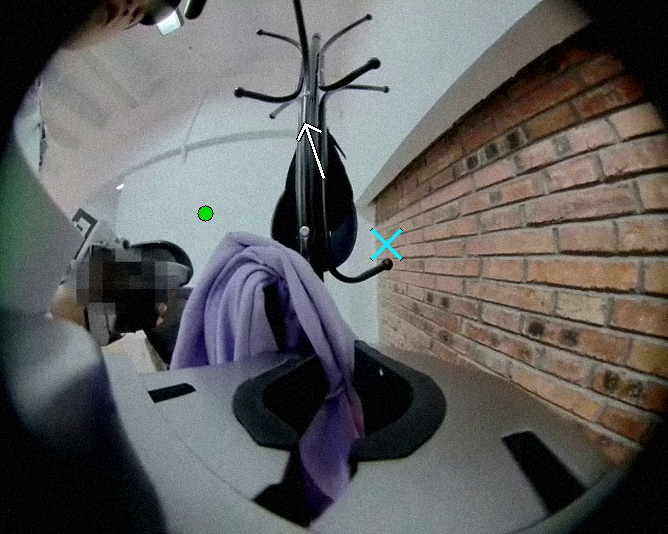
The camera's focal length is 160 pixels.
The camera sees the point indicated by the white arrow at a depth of 19.4 centimeters.
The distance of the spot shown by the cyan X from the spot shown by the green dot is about 131.9 centimeters.
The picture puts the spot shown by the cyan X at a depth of 85.6 centimeters.
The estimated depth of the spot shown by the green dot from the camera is 99.0 centimeters.
